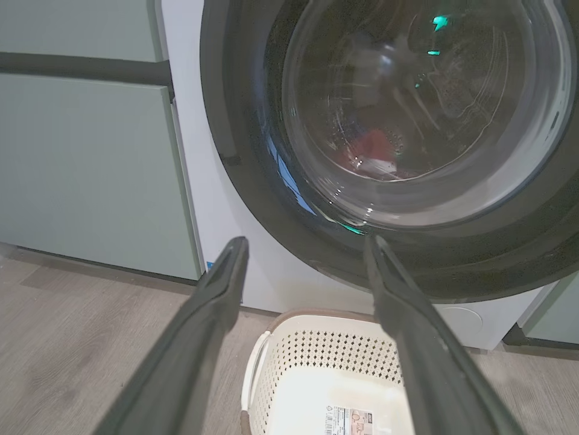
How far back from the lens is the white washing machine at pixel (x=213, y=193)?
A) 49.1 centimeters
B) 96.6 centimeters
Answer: A
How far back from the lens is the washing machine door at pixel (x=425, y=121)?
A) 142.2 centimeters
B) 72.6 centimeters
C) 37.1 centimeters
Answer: C
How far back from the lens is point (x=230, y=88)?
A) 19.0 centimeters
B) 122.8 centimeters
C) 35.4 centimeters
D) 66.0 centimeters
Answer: C
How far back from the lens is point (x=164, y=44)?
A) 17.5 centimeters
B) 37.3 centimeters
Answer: B
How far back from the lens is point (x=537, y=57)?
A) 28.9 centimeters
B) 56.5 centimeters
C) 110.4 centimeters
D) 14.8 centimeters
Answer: A
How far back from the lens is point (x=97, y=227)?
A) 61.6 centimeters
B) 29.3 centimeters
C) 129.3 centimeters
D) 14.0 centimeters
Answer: A
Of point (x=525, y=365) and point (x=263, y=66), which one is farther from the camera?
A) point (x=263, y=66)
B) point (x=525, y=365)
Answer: B
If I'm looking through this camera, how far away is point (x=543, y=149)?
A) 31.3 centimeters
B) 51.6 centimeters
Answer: A
